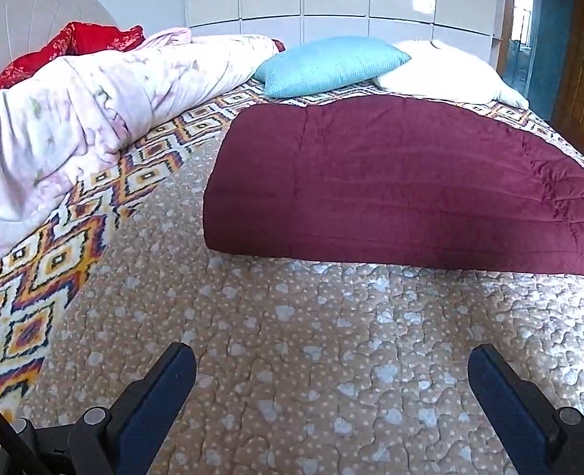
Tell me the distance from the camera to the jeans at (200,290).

The camera can't see the jeans from here.

For the log: distance between the point at (376,436) and the point at (71,302)?

That's roughly 13.2 inches.

Give the pixel coordinates of the maroon quilt.

(403,185)

I'm trying to figure out if the bed at (314,401) or the point at (522,205) is closer to the camera. Which?

The bed at (314,401) is nearer the lens.

